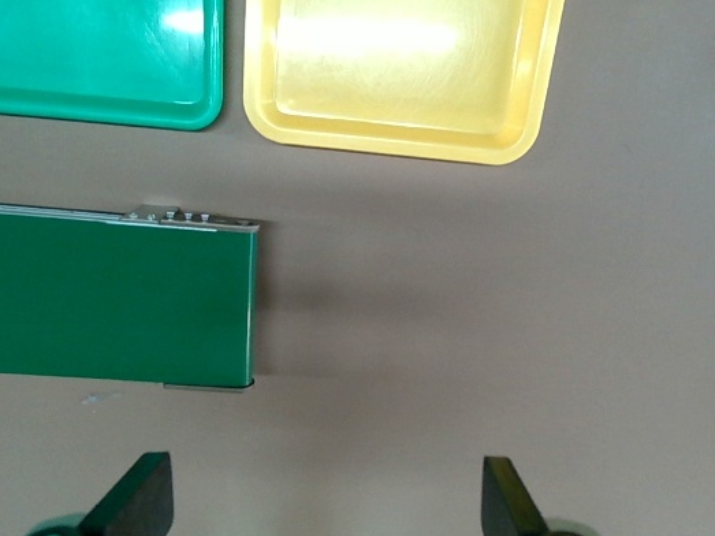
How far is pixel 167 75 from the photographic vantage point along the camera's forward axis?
1.563ft

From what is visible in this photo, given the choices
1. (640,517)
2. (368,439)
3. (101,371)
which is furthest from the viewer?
(640,517)

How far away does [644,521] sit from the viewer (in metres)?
0.65

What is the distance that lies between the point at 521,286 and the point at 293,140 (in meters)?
0.27

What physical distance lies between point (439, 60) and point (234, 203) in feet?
0.76

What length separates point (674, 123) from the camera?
503 millimetres

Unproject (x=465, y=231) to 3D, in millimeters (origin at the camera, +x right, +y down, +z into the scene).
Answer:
(108, -36, 529)

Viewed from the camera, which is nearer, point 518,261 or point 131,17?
point 131,17

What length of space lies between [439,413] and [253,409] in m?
0.21

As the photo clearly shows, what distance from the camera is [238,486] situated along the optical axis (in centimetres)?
61.2

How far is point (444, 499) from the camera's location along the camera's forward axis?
62.8 centimetres

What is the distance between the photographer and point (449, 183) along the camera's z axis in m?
0.51

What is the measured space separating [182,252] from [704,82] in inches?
19.95

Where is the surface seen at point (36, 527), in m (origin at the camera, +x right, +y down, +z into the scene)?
(-0.380, 0.307, 0.621)

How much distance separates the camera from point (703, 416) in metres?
0.61

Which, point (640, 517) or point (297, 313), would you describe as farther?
point (640, 517)

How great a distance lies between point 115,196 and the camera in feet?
1.67

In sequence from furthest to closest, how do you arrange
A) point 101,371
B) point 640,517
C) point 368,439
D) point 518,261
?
1. point 640,517
2. point 368,439
3. point 518,261
4. point 101,371

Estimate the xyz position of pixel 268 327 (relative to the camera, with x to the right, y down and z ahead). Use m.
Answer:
(-0.092, 0.062, 0.553)

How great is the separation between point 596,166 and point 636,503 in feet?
1.41

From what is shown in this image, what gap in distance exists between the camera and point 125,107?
474 millimetres

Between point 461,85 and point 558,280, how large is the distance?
0.22 m

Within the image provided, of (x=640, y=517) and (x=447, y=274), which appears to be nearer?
(x=447, y=274)
